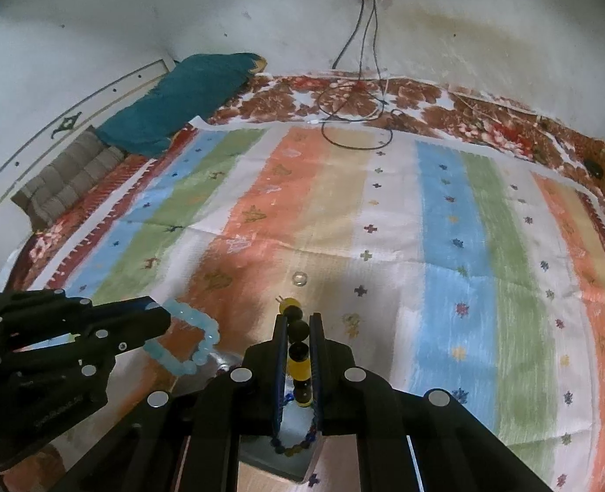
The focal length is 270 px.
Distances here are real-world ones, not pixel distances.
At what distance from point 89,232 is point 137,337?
54.2cm

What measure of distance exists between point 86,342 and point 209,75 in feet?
3.26

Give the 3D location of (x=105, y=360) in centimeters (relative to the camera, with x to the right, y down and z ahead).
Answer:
(-8.9, 5.0, 8.9)

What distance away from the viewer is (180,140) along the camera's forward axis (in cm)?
68.8

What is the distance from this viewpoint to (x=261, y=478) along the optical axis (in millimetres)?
188

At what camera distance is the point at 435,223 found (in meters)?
0.40

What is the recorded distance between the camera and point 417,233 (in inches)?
15.30

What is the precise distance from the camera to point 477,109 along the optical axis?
65.2cm

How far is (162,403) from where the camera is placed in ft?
0.20

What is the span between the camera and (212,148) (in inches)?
25.56

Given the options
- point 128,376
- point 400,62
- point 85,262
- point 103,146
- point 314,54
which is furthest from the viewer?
point 314,54

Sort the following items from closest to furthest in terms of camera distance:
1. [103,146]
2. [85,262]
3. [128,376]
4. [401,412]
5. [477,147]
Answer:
[401,412]
[128,376]
[85,262]
[477,147]
[103,146]

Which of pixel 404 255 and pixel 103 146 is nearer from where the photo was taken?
pixel 404 255

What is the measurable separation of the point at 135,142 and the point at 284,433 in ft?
2.83

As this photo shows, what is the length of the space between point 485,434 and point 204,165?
65.7cm

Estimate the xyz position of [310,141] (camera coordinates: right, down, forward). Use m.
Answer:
(0.018, -0.246, 0.602)

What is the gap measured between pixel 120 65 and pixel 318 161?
1007mm

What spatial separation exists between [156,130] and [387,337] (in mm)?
821

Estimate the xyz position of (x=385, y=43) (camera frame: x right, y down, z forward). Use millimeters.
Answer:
(286, -707, 711)

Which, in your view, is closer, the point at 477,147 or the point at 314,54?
the point at 477,147

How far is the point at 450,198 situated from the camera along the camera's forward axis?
44.0 cm

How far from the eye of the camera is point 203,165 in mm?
590

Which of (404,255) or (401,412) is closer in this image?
(401,412)
